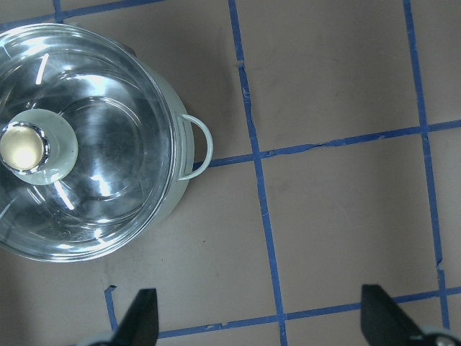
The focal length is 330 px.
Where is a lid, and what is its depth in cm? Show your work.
Location: (109, 144)
Opposite edges: (87, 31), (87, 258)
Size in the image = 258 − 31 = 227 px
Real size ≈ 23.6 cm
Depth = focal length × real size / size in the image = 330 × 23.6 / 227 = 34.3 cm
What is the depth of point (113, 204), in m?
0.383
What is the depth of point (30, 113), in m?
0.295
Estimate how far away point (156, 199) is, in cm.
35.1
